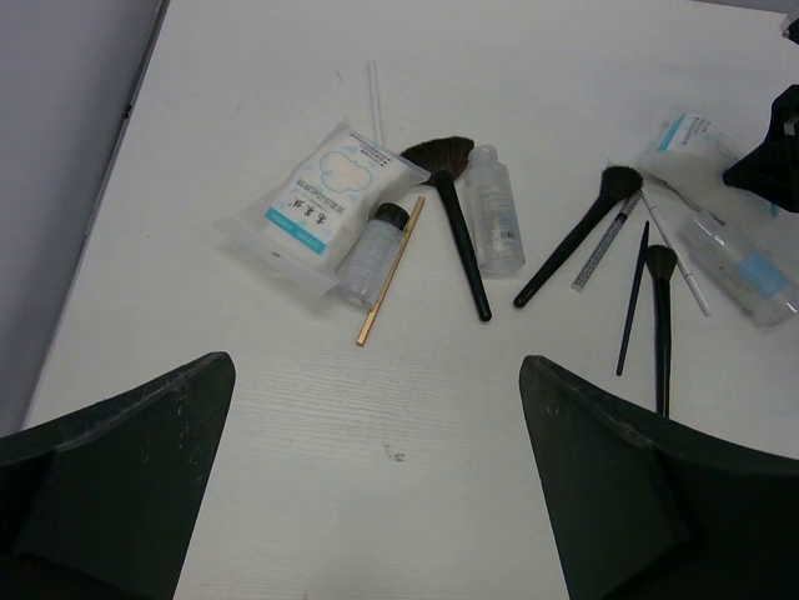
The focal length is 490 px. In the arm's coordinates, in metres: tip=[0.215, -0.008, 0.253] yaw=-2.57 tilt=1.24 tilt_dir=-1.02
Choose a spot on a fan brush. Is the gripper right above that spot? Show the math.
Fan brush: at (456, 225)
Going straight down, the gripper lands at: (362, 439)
Error right in the image ≈ 0.078 m
Error up in the image ≈ 0.185 m
Image right, in the arm's axes = (cos(yaw), sin(yaw)) = (cos(-2.57), sin(-2.57)) = (-0.841, -0.541)
Image up, in the arm's axes = (-sin(yaw), cos(yaw)) = (0.541, -0.841)
Move = error right · image right + error up · image up = 0.078 · (-0.841, -0.541) + 0.185 · (0.541, -0.841) = (0.034, -0.198) m
Goal = tip + move = (0.215, -0.008) + (0.034, -0.198) = (0.249, -0.206) m
Length of the move = √(0.034² + (-0.198)²) = 0.201 m
Lined up (within 0.02 m)? 0.201 ≥ 0.02, so no
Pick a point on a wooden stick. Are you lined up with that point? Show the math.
Wooden stick: at (390, 276)
Going straight down, the gripper lands at: (362, 439)
Error right in the image ≈ 0.019 m
Error up in the image ≈ 0.134 m
Image right, in the arm's axes = (cos(yaw), sin(yaw)) = (cos(-2.57), sin(-2.57)) = (-0.841, -0.541)
Image up, in the arm's axes = (-sin(yaw), cos(yaw)) = (0.541, -0.841)
Move = error right · image right + error up · image up = 0.019 · (-0.841, -0.541) + 0.134 · (0.541, -0.841) = (0.057, -0.123) m
Goal = tip + move = (0.215, -0.008) + (0.057, -0.123) = (0.272, -0.131) m
Length of the move = √(0.057² + (-0.123)²) = 0.136 m
Lined up (within 0.02 m)? 0.136 ≥ 0.02, so no
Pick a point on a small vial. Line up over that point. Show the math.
Small vial: at (372, 256)
Going straight down, the gripper lands at: (362, 439)
Error right in the image ≈ 0.003 m
Error up in the image ≈ 0.142 m
Image right, in the arm's axes = (cos(yaw), sin(yaw)) = (cos(-2.57), sin(-2.57)) = (-0.841, -0.541)
Image up, in the arm's axes = (-sin(yaw), cos(yaw)) = (0.541, -0.841)
Move = error right · image right + error up · image up = 0.003 · (-0.841, -0.541) + 0.142 · (0.541, -0.841) = (0.074, -0.121) m
Goal = tip + move = (0.215, -0.008) + (0.074, -0.121) = (0.289, -0.129) m
Length of the move = √(0.074² + (-0.121)²) = 0.142 m
Already lined up (within 0.02 m)? 0.142 ≥ 0.02, so no
